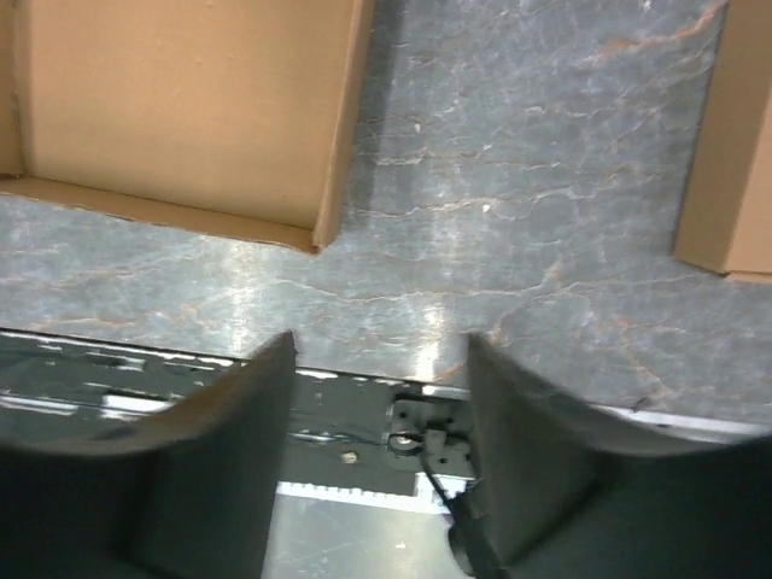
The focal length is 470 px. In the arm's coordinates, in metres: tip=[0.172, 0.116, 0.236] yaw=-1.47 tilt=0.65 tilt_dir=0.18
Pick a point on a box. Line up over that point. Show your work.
Box: at (725, 229)
Where the gripper would land: (398, 242)
Offset right in the picture ≈ 0.217 m
Offset up in the picture ≈ 0.019 m
Picture right, in the arm's axes = (cos(yaw), sin(yaw)) = (cos(-1.47), sin(-1.47)) = (0.101, -0.995)
Picture up, in the arm's axes = (-sin(yaw), cos(yaw)) = (0.995, 0.101)
Move = offset right * picture right + offset up * picture up = 0.217 * (0.101, -0.995) + 0.019 * (0.995, 0.101) = (0.041, -0.214) m
Goal = tip + move = (0.172, 0.116) + (0.041, -0.214) = (0.213, -0.098) m
Length of the move = sqrt(0.041^2 + (-0.214)^2) = 0.218 m
Already lined up (within 0.02 m)? 0.218 >= 0.02, so no
